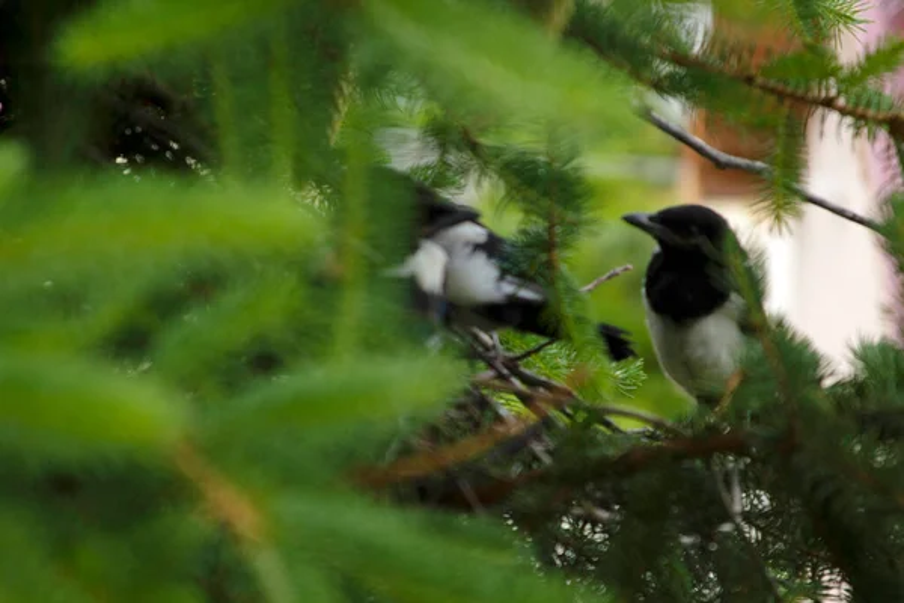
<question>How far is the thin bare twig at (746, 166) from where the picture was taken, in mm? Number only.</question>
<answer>990</answer>
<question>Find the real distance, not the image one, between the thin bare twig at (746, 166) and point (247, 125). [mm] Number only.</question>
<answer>352</answer>
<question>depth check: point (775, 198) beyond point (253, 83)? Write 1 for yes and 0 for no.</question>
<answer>1</answer>
